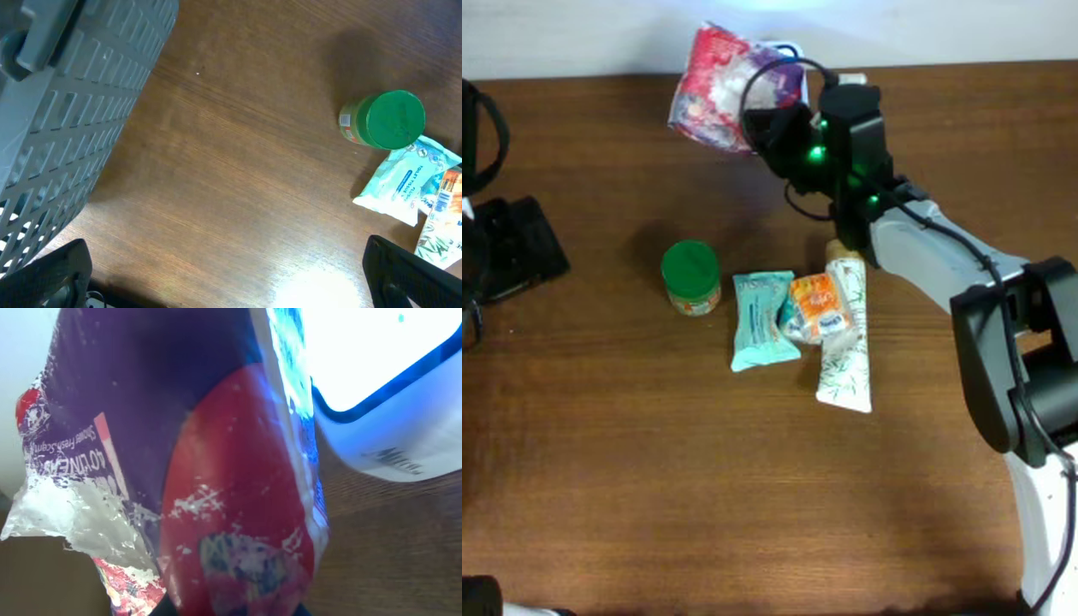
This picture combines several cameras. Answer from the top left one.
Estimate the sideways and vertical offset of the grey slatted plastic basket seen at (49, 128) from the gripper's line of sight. 0.110 metres to the left and 0.012 metres up, roughly.
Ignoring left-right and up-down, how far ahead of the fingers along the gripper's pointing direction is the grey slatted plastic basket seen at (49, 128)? 0.088 metres along the approach axis.
